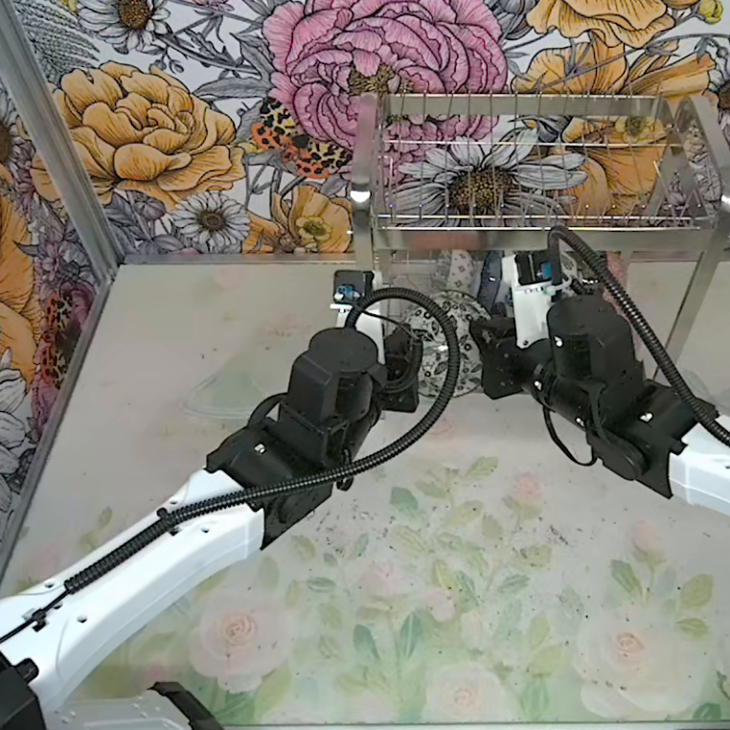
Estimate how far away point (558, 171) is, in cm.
114.3
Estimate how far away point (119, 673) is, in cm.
82.0
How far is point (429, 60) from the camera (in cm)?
99.8
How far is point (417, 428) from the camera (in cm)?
56.2
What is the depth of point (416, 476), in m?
0.971
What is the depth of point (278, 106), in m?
1.045
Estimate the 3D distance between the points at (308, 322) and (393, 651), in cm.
50.7
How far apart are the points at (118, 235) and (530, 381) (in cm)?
83.9
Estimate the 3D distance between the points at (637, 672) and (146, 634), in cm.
56.2
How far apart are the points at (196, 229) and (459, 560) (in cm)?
69.7
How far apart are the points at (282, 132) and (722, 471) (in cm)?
79.2
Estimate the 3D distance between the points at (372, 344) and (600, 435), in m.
0.206
